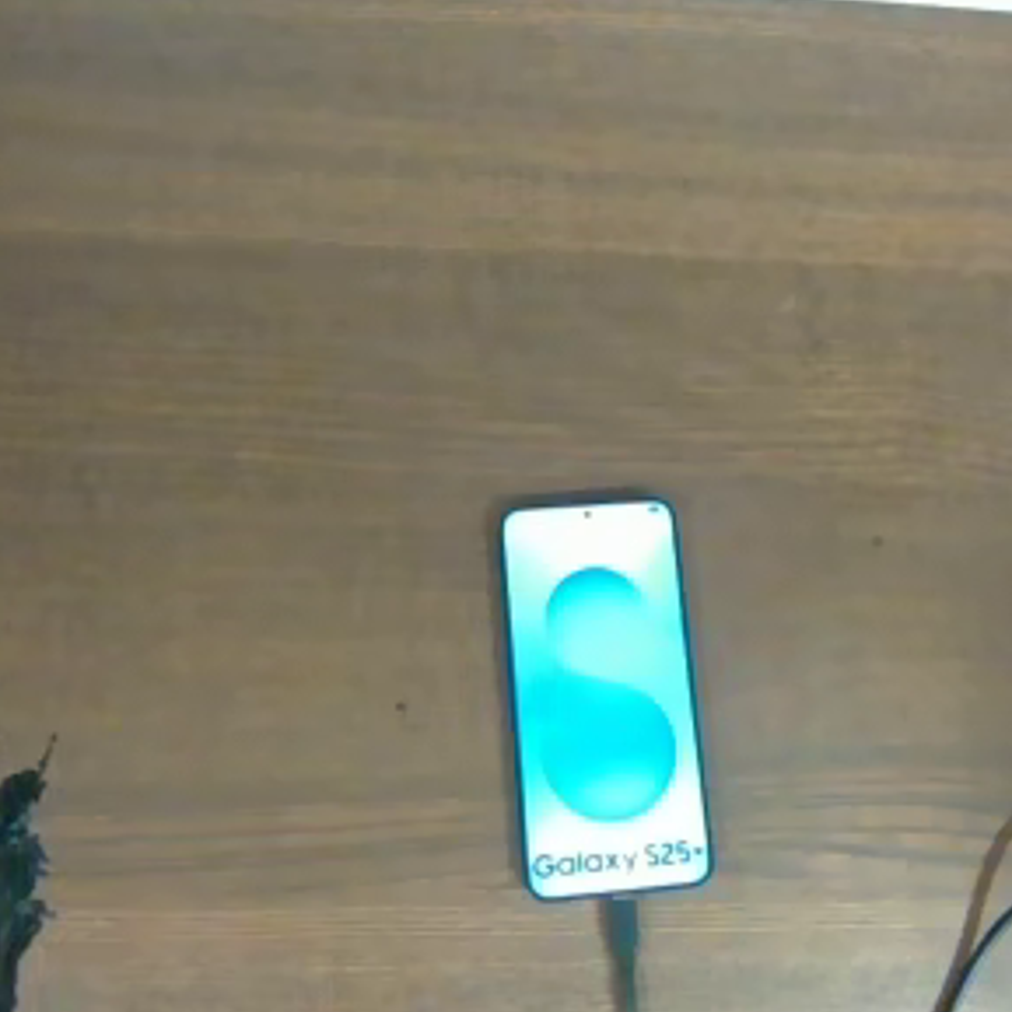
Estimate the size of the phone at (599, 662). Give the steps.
True size ≈ 16.0 cm
Endpoints: (585, 499), (620, 889)
Size in the image = √((620 − 585)² + (889 − 499)²) = 392 px
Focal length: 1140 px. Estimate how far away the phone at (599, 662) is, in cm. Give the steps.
Distance from the camera = focal length × true size ÷ size in the image = 1140 × 16.0 ÷ 392 = 46.5 cm
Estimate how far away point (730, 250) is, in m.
0.538
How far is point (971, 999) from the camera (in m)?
0.463
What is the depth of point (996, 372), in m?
0.538
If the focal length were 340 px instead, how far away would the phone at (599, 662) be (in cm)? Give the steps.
Distance from the camera = focal length × true size ÷ size in the image = 340 × 16.0 ÷ 392 = 13.9 cm
